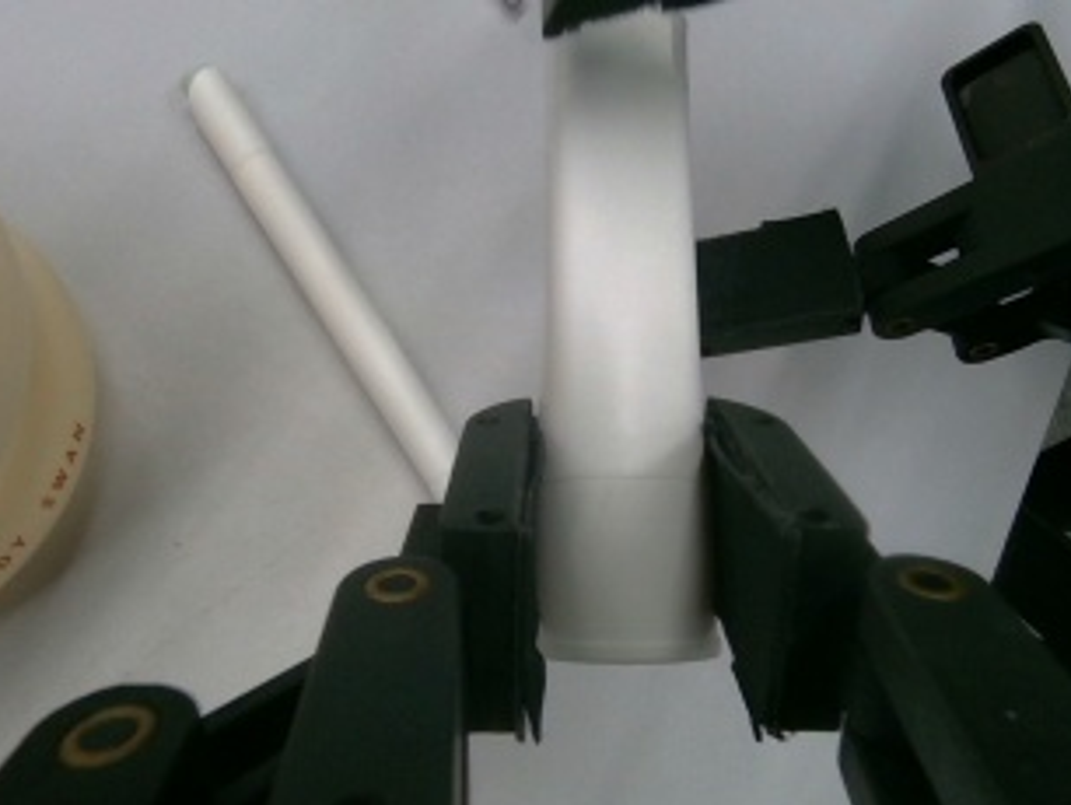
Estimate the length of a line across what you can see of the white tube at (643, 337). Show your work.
Real span ≈ 1.7 cm
Edge pixels: (551, 337), (698, 337)
Apparent span = 698 - 551 = 147 px
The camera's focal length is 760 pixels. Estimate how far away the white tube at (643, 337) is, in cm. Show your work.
Distance = focal length * real span / apparent span = 760 * 1.7 / 147 = 8.8 cm
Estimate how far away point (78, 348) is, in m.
0.157
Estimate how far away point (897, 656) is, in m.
0.061
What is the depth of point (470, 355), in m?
0.194
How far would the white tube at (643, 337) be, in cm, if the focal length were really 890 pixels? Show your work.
Distance = focal length * real span / apparent span = 890 * 1.7 / 147 = 10.3 cm
